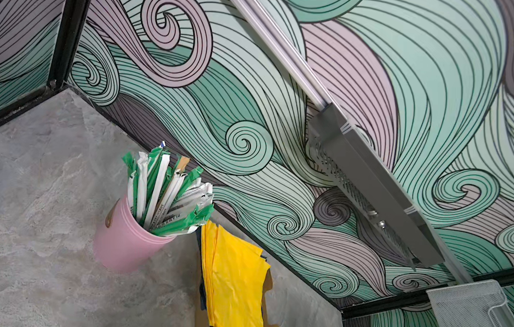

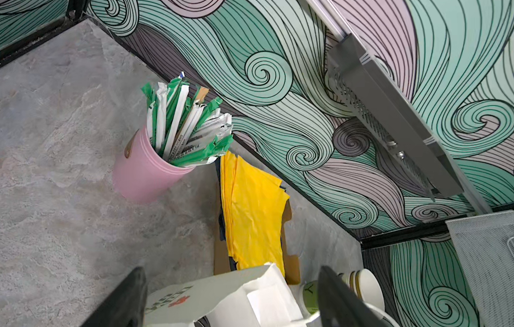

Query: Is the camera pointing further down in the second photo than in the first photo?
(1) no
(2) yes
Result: 2
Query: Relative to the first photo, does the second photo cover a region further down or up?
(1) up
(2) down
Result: 2
